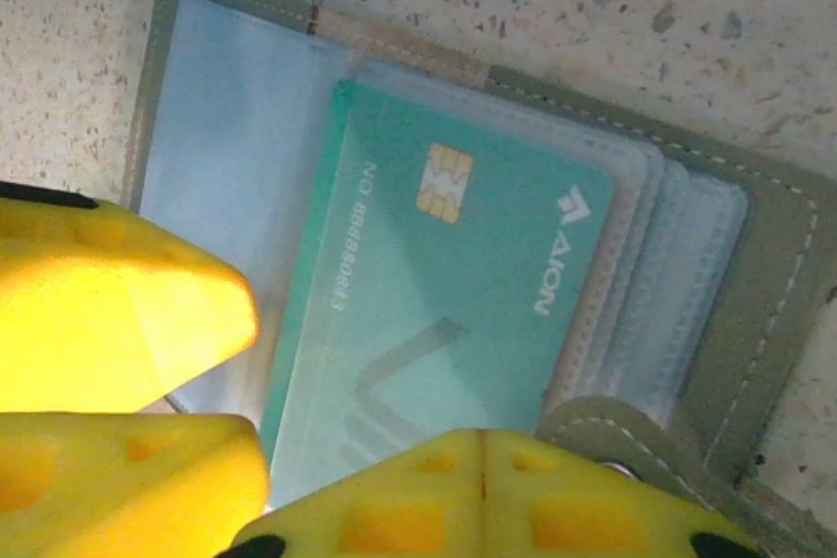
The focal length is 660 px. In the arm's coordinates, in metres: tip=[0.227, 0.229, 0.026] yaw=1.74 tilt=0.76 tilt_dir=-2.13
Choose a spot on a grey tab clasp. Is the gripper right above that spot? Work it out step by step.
Grey tab clasp: at (759, 518)
Spot straight below the gripper: (547, 433)
Gap right in the image ≈ 0.036 m
Gap up in the image ≈ 0.000 m
Image right, in the arm's axes = (cos(yaw), sin(yaw)) = (cos(1.74), sin(1.74)) = (-0.168, 0.986)
Image up, in the arm's axes = (-sin(yaw), cos(yaw)) = (-0.986, -0.168)
Move = gap right × image right + gap up × image up = 0.036 × (-0.168, 0.986) + 0.000 × (-0.986, -0.168) = (-0.006, 0.035) m
New position = tip + move = (0.227, 0.229) + (-0.006, 0.035) = (0.221, 0.264) m
Distance to move = √((-0.006)² + 0.035²) = 0.036 m
Lined up (within 0.02 m)? 0.036 ≥ 0.02, so no
